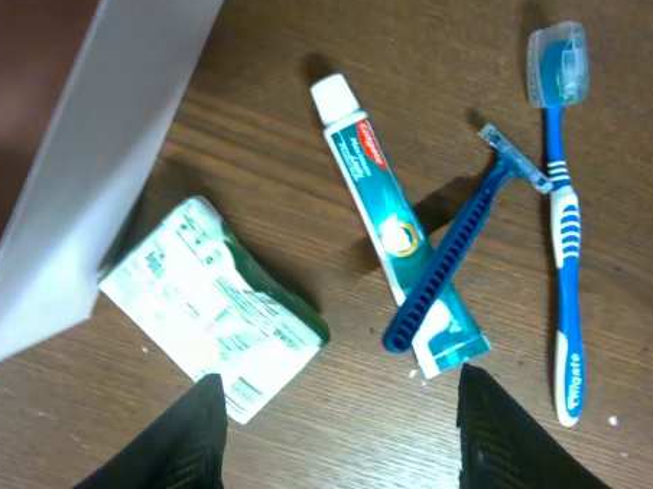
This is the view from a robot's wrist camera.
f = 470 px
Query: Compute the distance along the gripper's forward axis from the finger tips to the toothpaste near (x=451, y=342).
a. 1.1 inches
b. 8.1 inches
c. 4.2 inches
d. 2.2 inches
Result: c
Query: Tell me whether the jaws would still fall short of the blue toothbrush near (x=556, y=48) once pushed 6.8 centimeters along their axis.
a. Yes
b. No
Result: a
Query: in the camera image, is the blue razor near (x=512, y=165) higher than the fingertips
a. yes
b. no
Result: a
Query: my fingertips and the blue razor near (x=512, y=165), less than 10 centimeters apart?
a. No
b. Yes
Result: a
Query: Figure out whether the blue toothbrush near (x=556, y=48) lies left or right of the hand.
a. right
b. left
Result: a
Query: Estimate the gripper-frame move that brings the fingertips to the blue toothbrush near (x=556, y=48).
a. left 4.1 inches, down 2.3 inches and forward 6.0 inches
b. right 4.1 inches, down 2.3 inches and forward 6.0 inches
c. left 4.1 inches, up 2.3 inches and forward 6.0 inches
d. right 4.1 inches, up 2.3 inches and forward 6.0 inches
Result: d
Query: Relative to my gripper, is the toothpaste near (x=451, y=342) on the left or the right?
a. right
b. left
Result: a
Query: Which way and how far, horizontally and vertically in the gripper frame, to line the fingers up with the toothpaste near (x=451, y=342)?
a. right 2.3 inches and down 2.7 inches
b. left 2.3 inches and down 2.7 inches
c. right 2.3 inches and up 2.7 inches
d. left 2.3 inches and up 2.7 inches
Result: a
